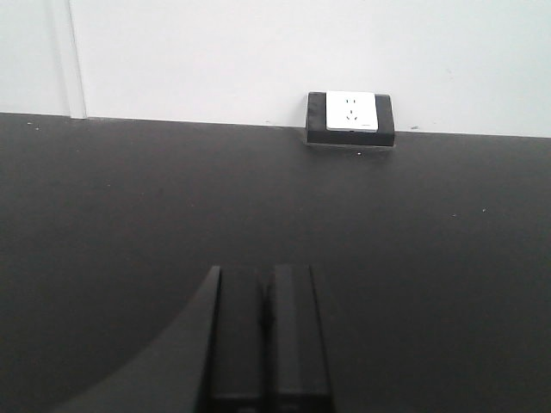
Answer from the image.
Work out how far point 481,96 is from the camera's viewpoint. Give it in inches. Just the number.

30.0

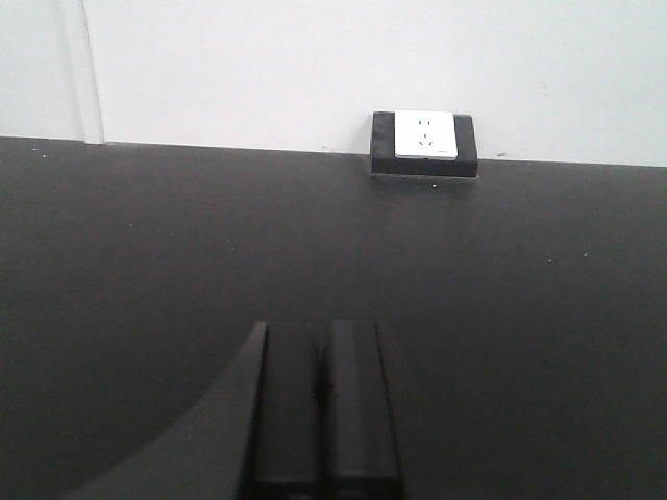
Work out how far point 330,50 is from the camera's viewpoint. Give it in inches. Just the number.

28.9

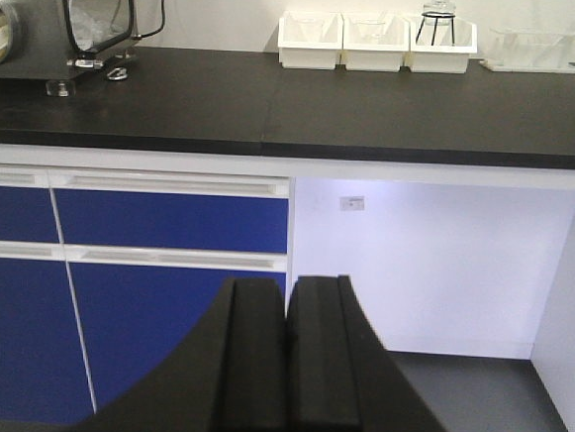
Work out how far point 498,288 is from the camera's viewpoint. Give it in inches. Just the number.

51.2

